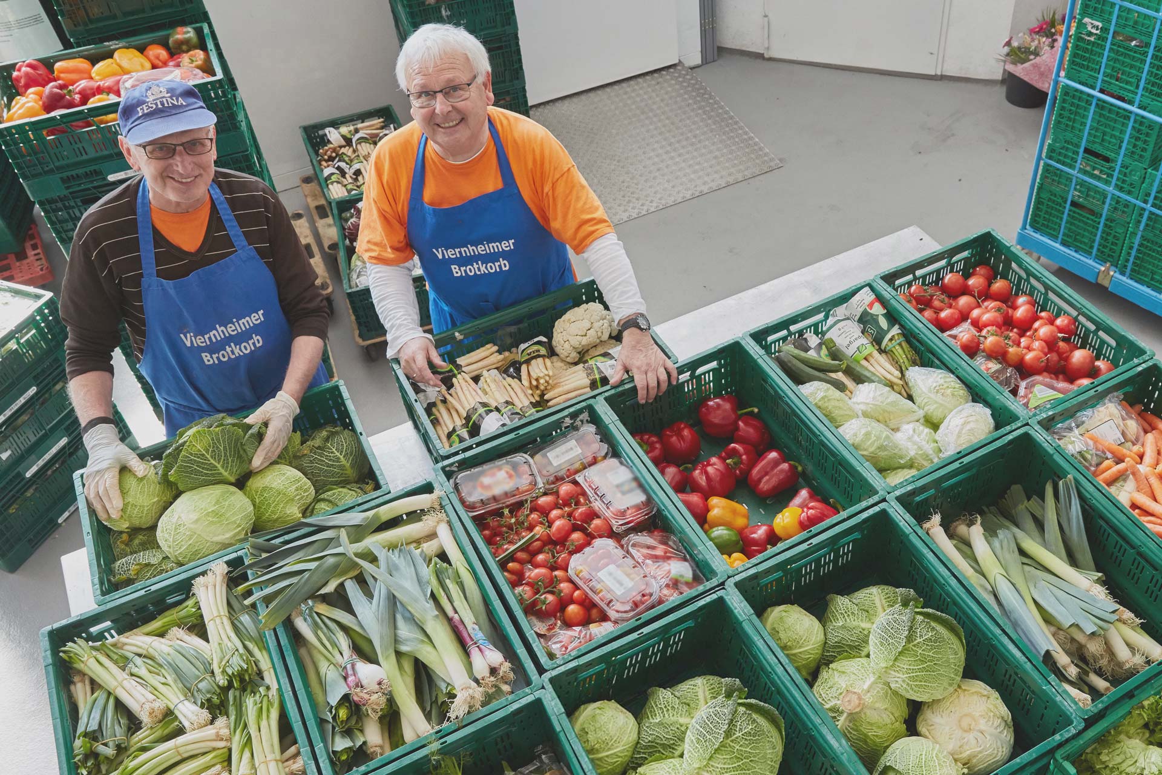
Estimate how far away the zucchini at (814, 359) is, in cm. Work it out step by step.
Endpoints: (779, 350), (843, 370)
Actual size ≈ 23.9 cm
Size in the image = √((843 - 779)² + (370 - 350)²) = 67 px
Focal length ≈ 900 px
Depth = focal length · actual size / size in the image = 900 · 23.9 / 67 = 321.0 cm
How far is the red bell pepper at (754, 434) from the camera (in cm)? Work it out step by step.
Endpoints: (736, 425), (770, 441)
Actual size ≈ 13.1 cm
Size in the image = √((770 - 736)² + (441 - 425)²) = 38 px
Depth = focal length · actual size / size in the image = 900 · 13.1 / 38 = 310.3 cm
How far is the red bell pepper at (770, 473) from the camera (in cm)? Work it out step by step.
Endpoints: (785, 457), (755, 493)
Actual size ≈ 15.5 cm
Size in the image = √((785 - 755)² + (493 - 457)²) = 47 px
Depth = focal length · actual size / size in the image = 900 · 15.5 / 47 = 296.8 cm
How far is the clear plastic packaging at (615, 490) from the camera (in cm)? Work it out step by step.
Endpoints: (596, 463), (637, 525)
Actual size ≈ 23.1 cm
Size in the image = √((637 - 596)² + (525 - 463)²) = 74 px
Depth = focal length · actual size / size in the image = 900 · 23.1 / 74 = 280.9 cm
